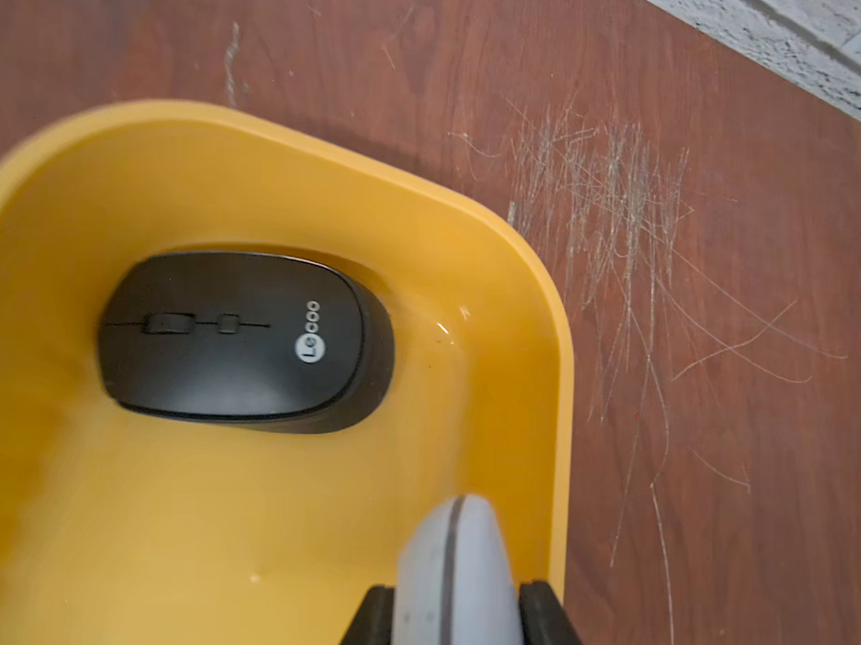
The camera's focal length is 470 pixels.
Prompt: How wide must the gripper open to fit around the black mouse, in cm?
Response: 5.5

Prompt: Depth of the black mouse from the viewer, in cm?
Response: 15.4

